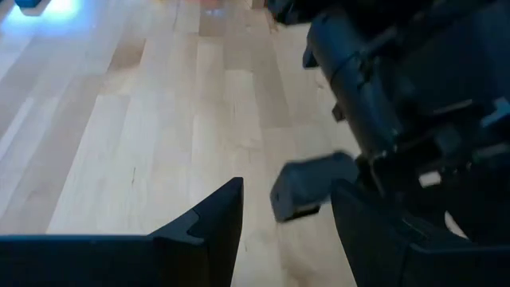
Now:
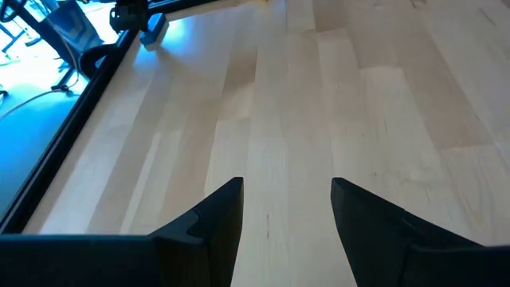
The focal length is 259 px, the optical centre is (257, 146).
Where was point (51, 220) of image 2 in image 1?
out of view
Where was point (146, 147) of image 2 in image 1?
[13, 109]
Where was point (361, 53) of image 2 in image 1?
[228, 58]
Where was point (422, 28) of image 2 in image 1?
[273, 49]
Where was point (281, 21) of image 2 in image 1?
[171, 20]
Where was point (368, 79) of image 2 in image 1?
[229, 78]
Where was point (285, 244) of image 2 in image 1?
[145, 188]
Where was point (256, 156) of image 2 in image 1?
[130, 125]
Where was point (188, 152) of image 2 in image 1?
[64, 117]
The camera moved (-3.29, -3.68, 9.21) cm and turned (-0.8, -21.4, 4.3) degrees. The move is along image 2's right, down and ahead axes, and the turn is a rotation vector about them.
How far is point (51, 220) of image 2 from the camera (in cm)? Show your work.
Match in image 1: out of view, so can't triangulate
Depth by eye ≈ 30.9 cm
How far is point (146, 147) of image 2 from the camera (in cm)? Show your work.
Match in image 1: (13, 109)
Lens distortion: small
Corrected for the turn = (13, 109) rotated by (0.8, 21.4, -4.3) degrees = (151, 125)
Parallax in y = 125 - 147 = -22 px
Pixels from centre = 125 - 146 = -21 px
Depth = (focal length × move down - pixels from centre × move ahead) / parallax = (259 × (-3.68) - (-21) × 9.21) / (-22) = (-953.12 - (-193.41)) / (-22) = -759.71 / (-22) = 34.5 cm
